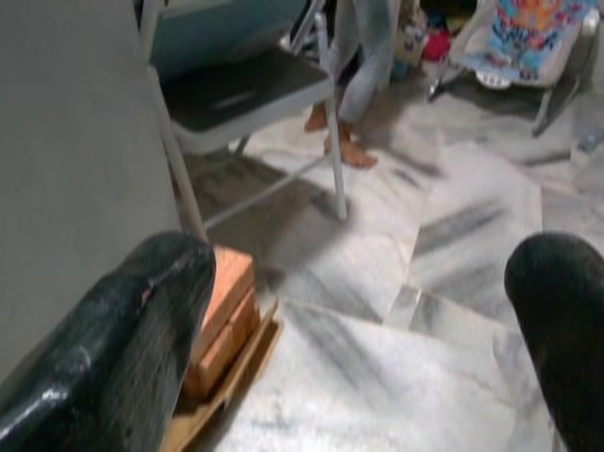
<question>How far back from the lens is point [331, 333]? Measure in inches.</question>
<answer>~38.6 inches.</answer>
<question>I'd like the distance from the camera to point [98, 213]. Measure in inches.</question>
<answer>~21.7 inches.</answer>
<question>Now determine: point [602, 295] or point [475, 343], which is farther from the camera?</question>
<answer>Point [475, 343].</answer>
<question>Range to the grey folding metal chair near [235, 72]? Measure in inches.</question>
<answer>~37.9 inches.</answer>
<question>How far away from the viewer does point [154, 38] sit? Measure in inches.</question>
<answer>~28.9 inches.</answer>
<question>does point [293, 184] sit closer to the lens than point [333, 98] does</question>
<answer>Nope.</answer>
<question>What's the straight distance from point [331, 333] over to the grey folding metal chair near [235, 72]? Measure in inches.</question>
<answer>~21.9 inches.</answer>
